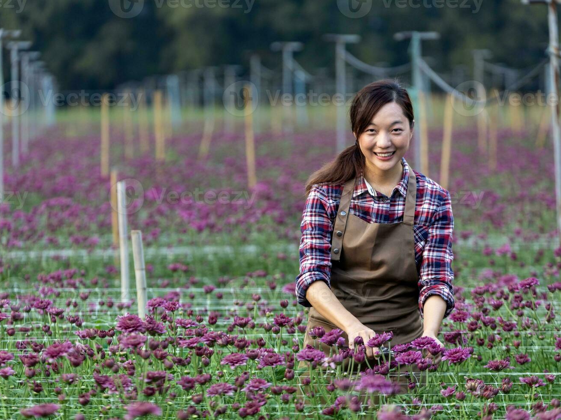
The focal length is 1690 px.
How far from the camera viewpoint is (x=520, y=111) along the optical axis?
50.0 meters

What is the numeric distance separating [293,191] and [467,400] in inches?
486

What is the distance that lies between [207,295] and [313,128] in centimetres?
4077

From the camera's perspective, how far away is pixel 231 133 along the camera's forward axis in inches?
1829

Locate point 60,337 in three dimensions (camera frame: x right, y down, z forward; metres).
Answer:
(-0.82, 0.47, 6.31)

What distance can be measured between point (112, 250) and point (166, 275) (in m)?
1.38

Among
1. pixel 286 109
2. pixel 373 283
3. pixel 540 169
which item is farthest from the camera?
pixel 286 109

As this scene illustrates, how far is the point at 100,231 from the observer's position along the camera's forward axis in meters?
13.6

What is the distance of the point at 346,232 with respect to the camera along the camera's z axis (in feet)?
18.3

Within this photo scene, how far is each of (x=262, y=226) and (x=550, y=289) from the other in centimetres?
589

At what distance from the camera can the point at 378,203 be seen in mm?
5631

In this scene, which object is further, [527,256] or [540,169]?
[540,169]

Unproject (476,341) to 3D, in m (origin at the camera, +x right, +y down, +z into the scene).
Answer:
(0.72, 0.48, 6.21)

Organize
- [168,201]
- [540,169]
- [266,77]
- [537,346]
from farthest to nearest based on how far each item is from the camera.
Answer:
[266,77]
[540,169]
[168,201]
[537,346]

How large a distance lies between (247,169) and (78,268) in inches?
543

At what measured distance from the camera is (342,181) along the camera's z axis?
18.9 ft

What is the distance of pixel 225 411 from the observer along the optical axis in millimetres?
3962

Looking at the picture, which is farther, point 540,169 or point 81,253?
point 540,169

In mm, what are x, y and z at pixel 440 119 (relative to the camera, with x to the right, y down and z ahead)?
(5524, -3126, 58629)

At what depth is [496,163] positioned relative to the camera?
25.0 meters

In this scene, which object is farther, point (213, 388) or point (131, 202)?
point (131, 202)

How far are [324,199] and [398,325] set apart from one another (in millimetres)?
484

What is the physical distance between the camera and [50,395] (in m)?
4.79
